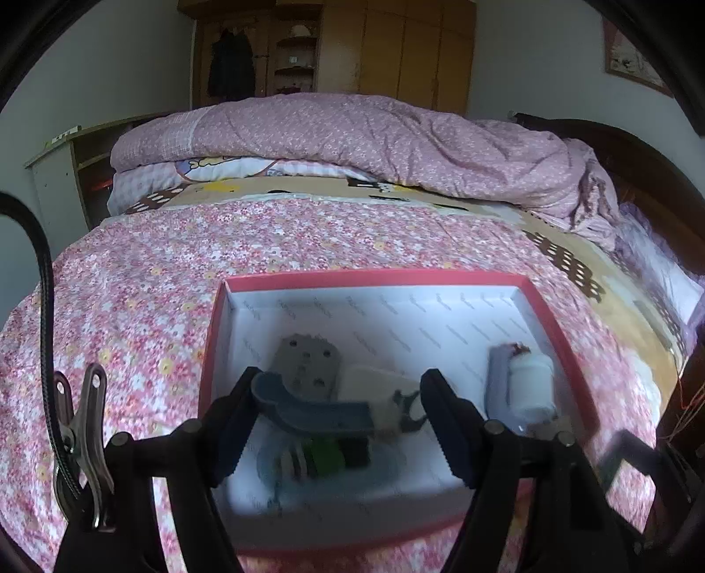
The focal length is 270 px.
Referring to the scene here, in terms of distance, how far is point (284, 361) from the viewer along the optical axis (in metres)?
0.17

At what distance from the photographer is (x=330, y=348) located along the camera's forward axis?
0.18 meters

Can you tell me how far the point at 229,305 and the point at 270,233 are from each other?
6.25 inches

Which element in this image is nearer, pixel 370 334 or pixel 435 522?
pixel 435 522

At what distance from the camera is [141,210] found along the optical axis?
442 mm

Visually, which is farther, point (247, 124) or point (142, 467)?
point (247, 124)

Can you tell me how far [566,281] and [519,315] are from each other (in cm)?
21.0

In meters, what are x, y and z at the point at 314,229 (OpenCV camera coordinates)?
(-0.034, -0.093, 0.339)

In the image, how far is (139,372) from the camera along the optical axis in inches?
5.98

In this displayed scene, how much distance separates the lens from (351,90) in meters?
2.07

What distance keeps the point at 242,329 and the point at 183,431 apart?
12.6 cm

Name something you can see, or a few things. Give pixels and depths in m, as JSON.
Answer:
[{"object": "red box", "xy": [375, 278], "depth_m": 0.207}]

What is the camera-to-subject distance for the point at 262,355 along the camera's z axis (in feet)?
0.58

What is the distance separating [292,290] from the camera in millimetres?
199

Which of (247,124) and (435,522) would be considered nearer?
(435,522)

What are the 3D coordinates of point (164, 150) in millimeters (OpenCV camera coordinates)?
(-442, -378, 488)

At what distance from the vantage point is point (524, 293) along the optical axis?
0.23m

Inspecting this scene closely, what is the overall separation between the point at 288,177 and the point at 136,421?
60.1 cm
